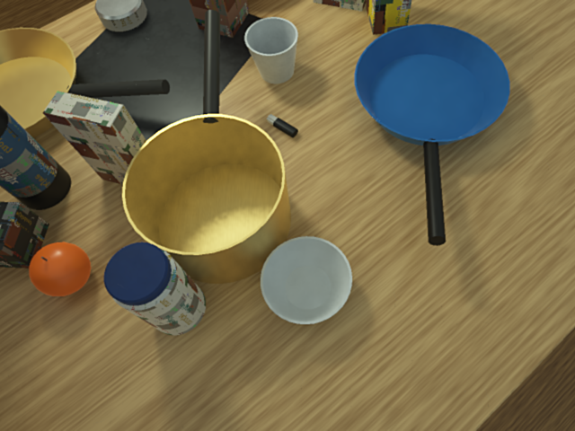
From where this photo was taken, how far away is the pan at (32,74) (m)?
About 0.838 metres.
Of the two, the cup at (273,41) and the bowl at (305,280), which one is farther back?
The cup, it's more distant.
need distance the pan at (32,74) to the jar at (154,288)
Report lengths in m.
My estimate is 0.572 metres.
What's the distance to the jar at (154,288) from the camera position (m)?
Approximately 0.480 metres.
